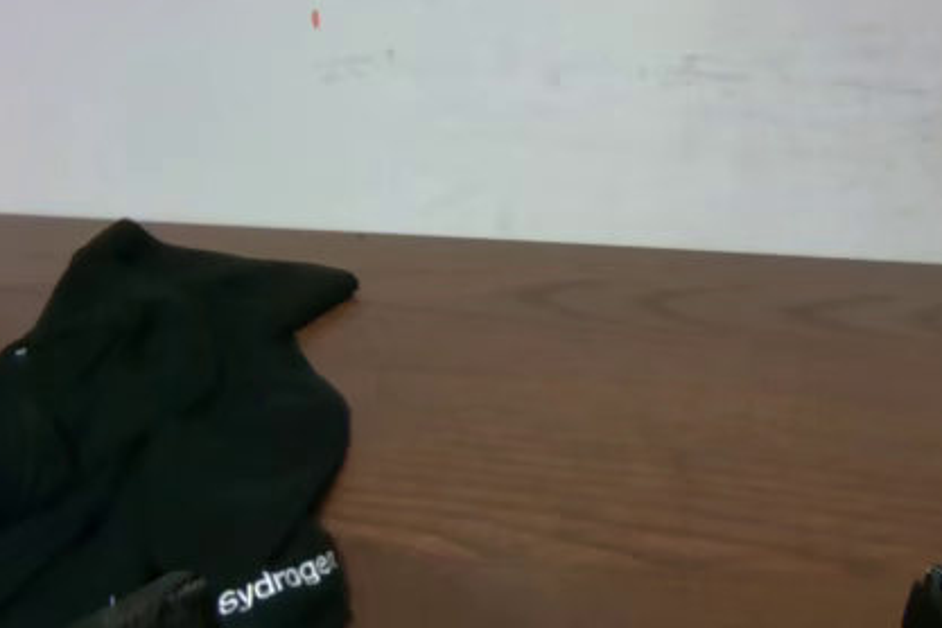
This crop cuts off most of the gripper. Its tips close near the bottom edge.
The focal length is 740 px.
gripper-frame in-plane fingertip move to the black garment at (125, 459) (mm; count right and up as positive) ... [-203, -121]
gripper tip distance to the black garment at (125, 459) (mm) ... 314
